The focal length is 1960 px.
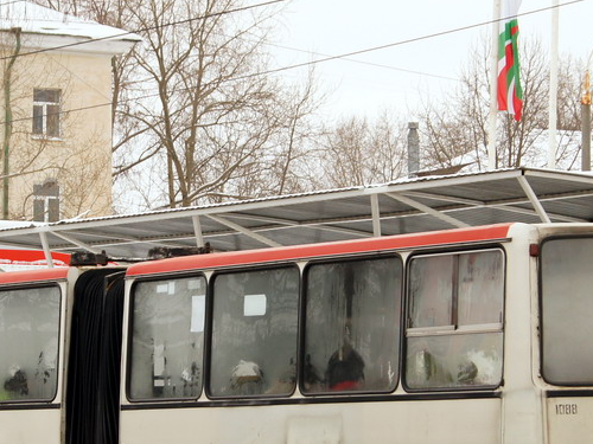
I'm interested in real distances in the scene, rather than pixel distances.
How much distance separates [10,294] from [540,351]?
249 inches

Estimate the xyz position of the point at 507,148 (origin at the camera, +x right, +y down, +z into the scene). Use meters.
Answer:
(6.09, -2.13, 57.13)

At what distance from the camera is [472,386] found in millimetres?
13194

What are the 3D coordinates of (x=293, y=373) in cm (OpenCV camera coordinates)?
(-2, 115, 1478)

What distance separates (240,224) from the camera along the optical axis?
704 inches

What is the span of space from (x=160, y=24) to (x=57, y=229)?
4239cm

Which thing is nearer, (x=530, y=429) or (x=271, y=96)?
(x=530, y=429)

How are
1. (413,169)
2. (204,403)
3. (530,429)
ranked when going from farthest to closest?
(413,169) > (204,403) > (530,429)

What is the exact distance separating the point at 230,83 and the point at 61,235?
40.1 metres

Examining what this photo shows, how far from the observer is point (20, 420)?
1721 cm

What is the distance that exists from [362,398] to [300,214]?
3.61 m

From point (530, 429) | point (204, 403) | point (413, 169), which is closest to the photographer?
point (530, 429)

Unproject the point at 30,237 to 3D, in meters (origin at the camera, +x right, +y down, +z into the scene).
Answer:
(-2.72, 0.16, 19.93)

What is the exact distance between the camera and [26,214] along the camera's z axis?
58.7 meters

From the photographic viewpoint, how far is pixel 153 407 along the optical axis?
15999 millimetres

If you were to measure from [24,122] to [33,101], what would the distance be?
5.27ft

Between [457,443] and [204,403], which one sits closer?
[457,443]

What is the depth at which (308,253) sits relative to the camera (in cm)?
1470

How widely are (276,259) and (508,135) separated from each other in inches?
1694

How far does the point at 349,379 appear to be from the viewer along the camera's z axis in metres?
14.2

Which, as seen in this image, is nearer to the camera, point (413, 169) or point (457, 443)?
point (457, 443)

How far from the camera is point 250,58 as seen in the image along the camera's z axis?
59231 mm

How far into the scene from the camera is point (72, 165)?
194ft
